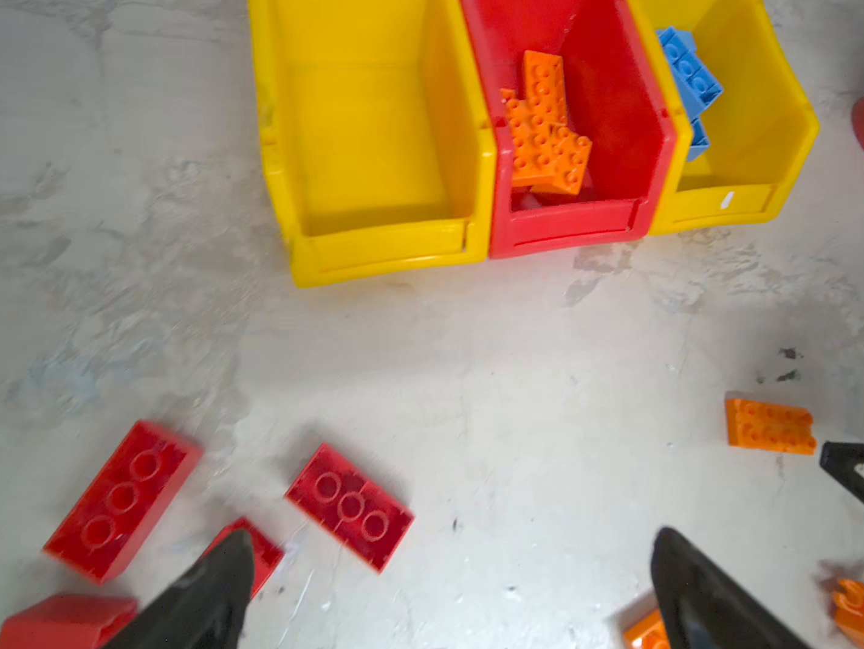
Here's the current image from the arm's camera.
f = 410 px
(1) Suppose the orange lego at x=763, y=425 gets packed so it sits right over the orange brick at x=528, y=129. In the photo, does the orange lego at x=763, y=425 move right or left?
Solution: left
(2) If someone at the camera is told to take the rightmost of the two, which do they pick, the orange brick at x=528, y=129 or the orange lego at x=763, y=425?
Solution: the orange lego
